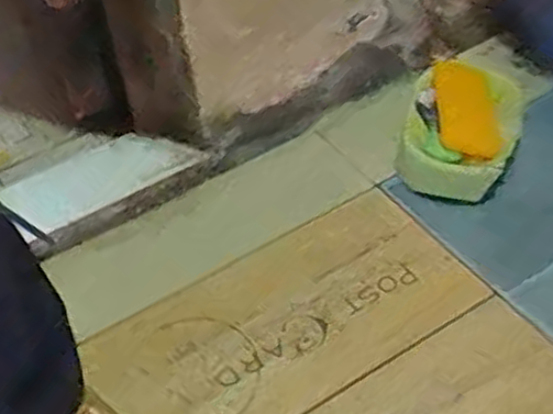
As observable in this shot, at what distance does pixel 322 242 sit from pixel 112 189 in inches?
7.13

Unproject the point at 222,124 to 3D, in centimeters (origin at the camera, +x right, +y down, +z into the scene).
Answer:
(-4.6, -7.0, 66.4)

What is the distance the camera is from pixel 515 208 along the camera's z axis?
2.144 ft

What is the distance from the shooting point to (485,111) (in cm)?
65.3

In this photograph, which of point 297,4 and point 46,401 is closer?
point 46,401

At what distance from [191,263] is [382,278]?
0.502 feet

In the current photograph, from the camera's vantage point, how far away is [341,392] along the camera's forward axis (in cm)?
54.5

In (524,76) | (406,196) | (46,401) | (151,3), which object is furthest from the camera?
(524,76)

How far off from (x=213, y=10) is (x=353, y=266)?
224mm

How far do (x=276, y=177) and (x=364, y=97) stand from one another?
5.01 inches

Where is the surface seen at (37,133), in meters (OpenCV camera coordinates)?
(-0.222, -0.069, 0.724)

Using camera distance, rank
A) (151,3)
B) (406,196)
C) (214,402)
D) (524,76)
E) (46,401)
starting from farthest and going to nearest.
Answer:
(524,76)
(406,196)
(151,3)
(214,402)
(46,401)

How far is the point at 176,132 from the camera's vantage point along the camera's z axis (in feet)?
2.197

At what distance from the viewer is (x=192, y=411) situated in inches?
21.08

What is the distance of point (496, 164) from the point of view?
62.9 centimetres

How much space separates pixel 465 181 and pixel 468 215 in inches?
1.10

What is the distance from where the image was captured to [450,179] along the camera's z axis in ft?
2.108

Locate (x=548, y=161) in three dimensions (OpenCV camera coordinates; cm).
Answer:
(23.4, -3.9, 68.3)

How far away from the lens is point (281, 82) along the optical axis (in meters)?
0.667

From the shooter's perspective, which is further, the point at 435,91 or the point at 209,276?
the point at 435,91

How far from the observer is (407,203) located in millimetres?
658

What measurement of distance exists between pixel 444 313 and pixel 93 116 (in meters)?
0.360

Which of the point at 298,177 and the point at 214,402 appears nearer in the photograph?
the point at 214,402
